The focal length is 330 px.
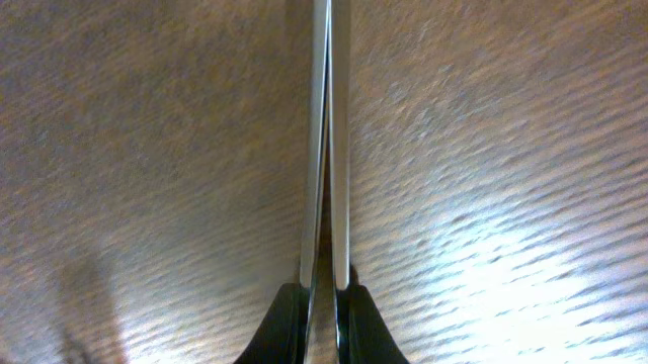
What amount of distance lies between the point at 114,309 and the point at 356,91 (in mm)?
103

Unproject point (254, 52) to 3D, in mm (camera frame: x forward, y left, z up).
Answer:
(85, 17, 33)

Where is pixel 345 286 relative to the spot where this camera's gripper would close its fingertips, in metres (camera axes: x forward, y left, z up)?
(0.003, -0.008, 0.003)

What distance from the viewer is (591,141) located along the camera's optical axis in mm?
84

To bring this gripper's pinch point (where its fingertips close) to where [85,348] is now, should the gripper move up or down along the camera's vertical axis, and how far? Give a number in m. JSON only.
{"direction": "down", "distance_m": 0.022}

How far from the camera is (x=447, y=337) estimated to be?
100mm

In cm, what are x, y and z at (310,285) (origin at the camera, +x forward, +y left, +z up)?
(9.9, 0.3, -3.2)

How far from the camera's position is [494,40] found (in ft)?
0.264

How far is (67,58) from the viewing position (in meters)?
0.088

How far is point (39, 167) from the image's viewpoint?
96 millimetres

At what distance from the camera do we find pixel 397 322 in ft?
0.328

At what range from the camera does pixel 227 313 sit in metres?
0.103

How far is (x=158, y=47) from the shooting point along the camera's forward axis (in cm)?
8.6

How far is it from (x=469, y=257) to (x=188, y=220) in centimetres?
8.2

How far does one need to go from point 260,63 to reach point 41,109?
0.213ft

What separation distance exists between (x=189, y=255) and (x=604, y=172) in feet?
0.388

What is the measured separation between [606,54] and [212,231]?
113 mm

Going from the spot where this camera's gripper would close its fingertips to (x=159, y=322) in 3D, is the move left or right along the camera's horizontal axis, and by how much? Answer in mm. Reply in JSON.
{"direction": "left", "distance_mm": 52}

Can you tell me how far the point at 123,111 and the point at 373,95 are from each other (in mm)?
69

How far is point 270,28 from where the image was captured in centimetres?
8.3

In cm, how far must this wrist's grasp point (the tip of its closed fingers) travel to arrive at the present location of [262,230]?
2.7

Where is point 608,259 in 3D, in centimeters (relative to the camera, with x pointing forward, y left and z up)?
(9.1, -8.0, -2.2)
